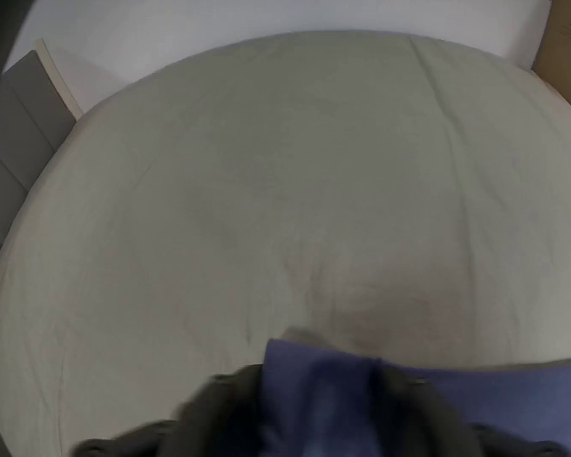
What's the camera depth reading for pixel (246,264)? 13.6 cm.
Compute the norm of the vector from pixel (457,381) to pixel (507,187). 15.6 cm.
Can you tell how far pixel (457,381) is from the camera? 8.1 cm.
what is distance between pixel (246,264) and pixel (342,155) 10.6 cm.
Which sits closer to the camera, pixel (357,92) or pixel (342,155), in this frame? Pixel (342,155).
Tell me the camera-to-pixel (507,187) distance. 13.5 cm.
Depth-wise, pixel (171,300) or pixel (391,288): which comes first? Pixel (391,288).
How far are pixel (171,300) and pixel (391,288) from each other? 12.7 cm.
